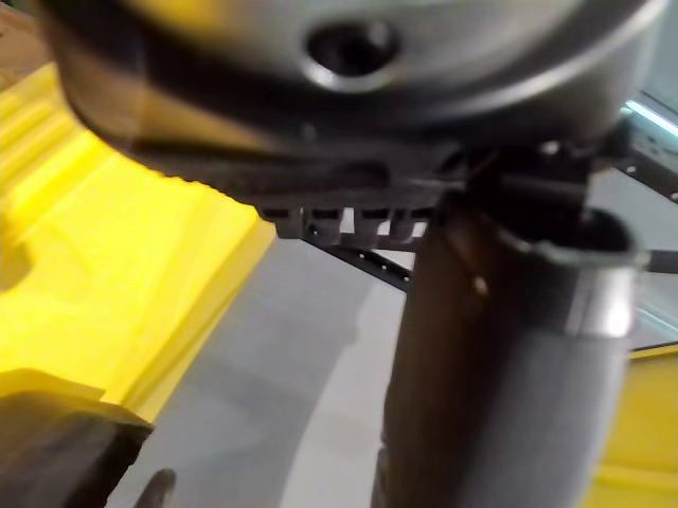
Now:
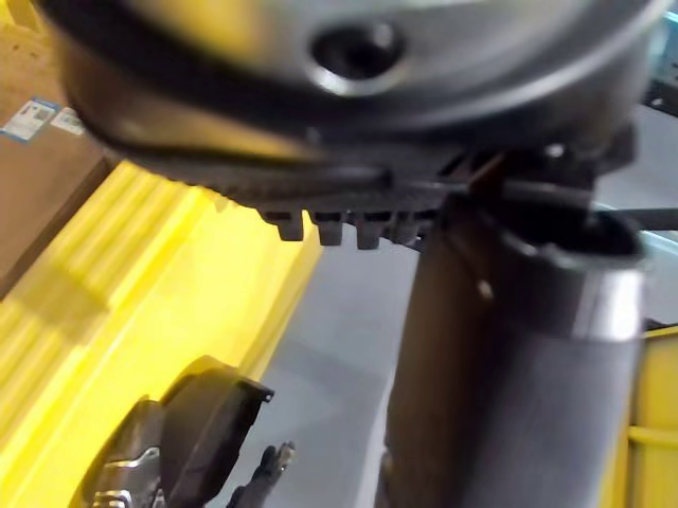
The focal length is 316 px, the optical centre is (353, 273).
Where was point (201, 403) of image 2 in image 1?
[37, 427]
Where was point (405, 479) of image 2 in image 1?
on the gripper
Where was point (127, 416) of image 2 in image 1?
out of view
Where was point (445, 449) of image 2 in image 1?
on the gripper
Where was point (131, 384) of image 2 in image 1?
out of view
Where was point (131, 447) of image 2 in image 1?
out of view
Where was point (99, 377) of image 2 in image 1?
out of view
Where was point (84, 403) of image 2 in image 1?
out of view
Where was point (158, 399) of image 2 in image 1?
out of view
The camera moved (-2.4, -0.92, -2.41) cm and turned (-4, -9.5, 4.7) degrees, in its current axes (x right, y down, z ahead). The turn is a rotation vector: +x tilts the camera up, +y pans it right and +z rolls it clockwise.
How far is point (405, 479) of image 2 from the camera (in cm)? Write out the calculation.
Match in image 1: it moves with the camera, so can't triangulate
Depth by eye ≈ 7.3 cm
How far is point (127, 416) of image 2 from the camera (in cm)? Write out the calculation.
Match in image 1: out of view, so can't triangulate
Depth by eye ≈ 18.0 cm
